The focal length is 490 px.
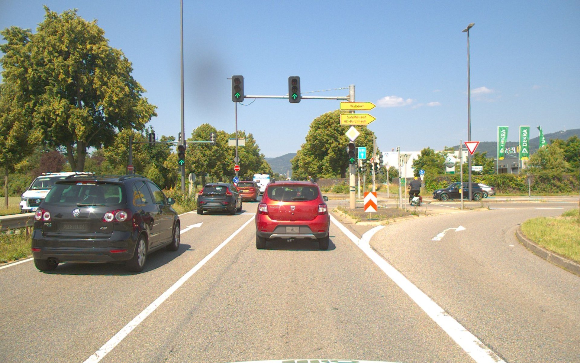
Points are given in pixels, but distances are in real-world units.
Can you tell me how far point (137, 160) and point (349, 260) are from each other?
54444 millimetres

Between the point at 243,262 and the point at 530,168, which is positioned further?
the point at 530,168

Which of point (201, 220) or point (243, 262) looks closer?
point (243, 262)

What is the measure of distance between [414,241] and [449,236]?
1831 mm

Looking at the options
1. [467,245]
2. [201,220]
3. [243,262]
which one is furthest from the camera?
[201,220]

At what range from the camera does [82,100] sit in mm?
46716

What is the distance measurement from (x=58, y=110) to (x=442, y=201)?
3201 centimetres

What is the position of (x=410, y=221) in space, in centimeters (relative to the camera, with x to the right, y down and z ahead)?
(451, 159, 1911)

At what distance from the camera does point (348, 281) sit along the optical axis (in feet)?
25.2

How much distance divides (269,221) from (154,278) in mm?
3380

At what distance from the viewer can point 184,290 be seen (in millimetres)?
6953

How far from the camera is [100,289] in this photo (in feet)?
22.7

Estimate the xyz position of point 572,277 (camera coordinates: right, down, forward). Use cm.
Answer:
(463, 157, 812)

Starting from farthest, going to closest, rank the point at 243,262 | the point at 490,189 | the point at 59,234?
the point at 490,189
the point at 243,262
the point at 59,234

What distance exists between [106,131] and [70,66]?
1172 cm

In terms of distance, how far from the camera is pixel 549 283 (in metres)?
7.60

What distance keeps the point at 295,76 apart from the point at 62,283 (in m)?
21.2

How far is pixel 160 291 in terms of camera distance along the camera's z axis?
671 cm

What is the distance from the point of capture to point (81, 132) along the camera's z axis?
42549 mm

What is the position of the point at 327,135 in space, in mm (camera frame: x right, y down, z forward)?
(5328, -6662, 78259)

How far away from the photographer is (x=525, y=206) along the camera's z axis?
29.5m

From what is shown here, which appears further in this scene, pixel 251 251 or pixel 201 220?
pixel 201 220

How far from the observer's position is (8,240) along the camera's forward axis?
35.3 ft
